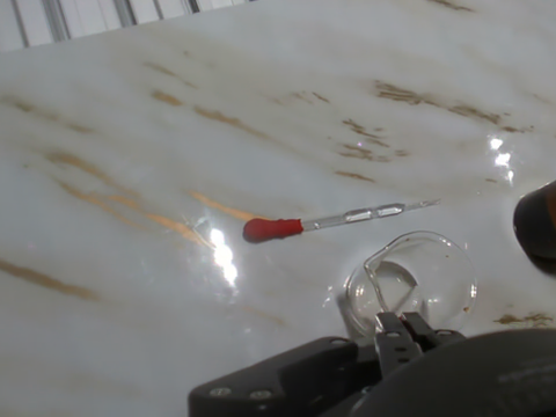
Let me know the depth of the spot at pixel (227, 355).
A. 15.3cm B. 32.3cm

B

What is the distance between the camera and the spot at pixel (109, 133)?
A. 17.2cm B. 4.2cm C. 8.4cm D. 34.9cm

D

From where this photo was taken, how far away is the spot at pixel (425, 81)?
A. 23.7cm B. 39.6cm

B

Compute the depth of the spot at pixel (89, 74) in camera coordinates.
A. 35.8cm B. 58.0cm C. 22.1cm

A

